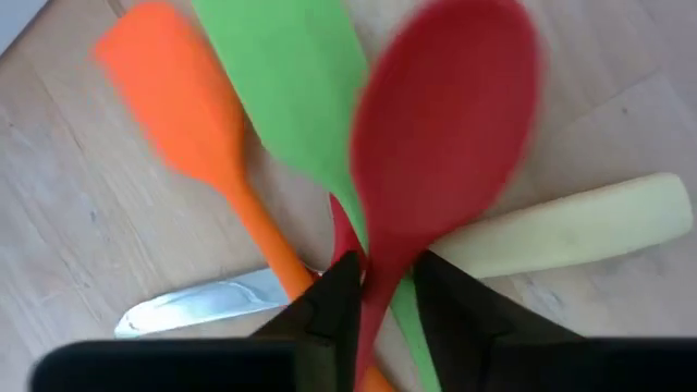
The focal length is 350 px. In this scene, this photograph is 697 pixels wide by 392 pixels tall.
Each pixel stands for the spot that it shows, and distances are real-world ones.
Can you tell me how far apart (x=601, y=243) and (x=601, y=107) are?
41 millimetres

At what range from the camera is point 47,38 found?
0.142 m

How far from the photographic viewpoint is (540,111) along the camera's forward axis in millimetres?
108

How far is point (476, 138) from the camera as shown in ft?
0.306

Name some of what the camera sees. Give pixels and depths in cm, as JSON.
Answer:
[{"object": "green spatula", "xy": [289, 76], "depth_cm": 9.8}, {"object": "cream-handled knife", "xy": [566, 230], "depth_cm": 10.4}, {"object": "orange spatula", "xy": [180, 99], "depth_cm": 12.2}, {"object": "red spoon", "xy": [441, 131], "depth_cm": 9.2}]

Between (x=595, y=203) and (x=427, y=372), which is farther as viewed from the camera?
(x=427, y=372)

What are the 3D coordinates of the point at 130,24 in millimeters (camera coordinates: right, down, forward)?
(-78, -62, 123)

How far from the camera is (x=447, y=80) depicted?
0.089 metres

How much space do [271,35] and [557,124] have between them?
89mm

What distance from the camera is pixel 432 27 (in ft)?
0.285

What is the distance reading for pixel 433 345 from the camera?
87 millimetres

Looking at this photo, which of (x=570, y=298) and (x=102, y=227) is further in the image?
(x=102, y=227)

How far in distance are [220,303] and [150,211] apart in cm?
4.7

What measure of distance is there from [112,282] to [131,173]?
5.1 centimetres

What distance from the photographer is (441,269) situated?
0.088 meters

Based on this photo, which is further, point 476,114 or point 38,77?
point 38,77

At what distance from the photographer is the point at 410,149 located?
3.69 inches

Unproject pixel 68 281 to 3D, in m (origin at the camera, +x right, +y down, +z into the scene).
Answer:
(-0.130, 0.037, 0.160)
